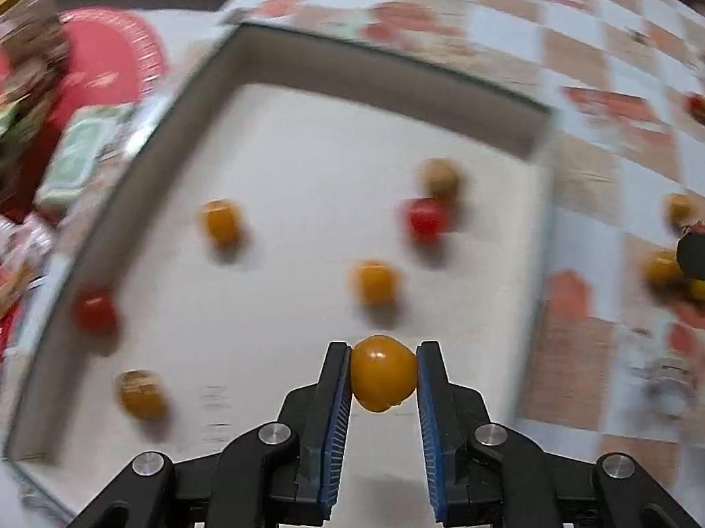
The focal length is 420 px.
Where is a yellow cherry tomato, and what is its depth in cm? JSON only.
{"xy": [383, 373], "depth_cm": 10.7}
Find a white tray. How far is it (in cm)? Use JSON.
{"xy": [539, 204], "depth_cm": 20.4}
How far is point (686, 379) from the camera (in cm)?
20.1
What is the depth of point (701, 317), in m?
0.22
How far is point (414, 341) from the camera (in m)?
0.19
